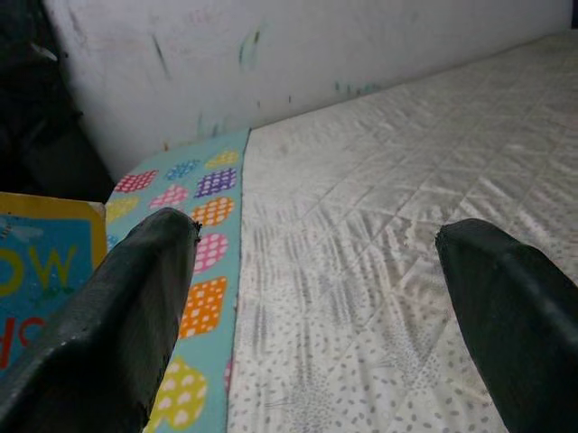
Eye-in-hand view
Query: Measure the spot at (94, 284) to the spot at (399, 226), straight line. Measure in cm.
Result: approx. 66.0 cm
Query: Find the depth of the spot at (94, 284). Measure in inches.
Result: approx. 2.5 in
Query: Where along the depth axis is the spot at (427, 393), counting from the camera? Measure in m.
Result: approx. 0.421 m
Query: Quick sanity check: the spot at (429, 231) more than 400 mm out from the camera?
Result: yes
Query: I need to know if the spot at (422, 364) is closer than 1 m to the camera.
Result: yes
